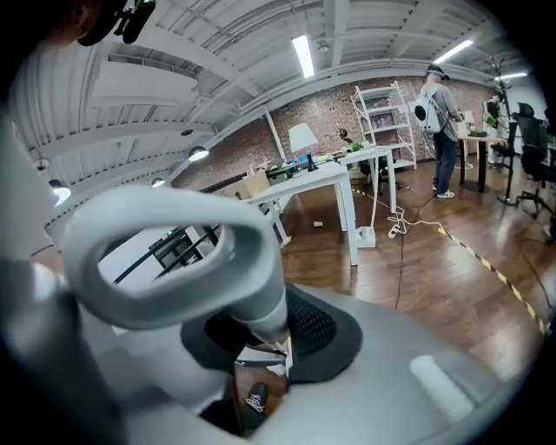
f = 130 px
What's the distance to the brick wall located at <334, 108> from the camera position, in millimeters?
2521 millimeters.
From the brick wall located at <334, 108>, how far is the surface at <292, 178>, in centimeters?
318.0 centimeters.
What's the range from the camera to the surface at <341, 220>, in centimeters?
133.9 centimeters.
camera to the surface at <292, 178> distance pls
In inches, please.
39.9 inches.
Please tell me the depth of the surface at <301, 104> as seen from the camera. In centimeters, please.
273.3 centimeters.
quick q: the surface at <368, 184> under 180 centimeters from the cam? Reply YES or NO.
NO.
